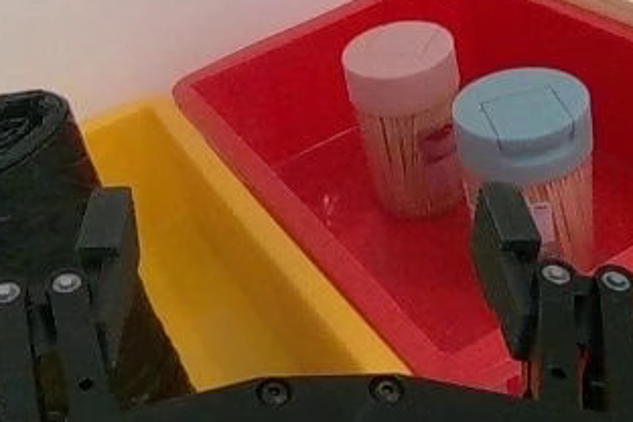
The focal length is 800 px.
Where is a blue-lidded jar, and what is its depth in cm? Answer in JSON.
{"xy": [524, 122], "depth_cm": 30.3}
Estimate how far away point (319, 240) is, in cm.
30.2
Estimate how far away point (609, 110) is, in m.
0.386
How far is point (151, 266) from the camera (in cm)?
41.7
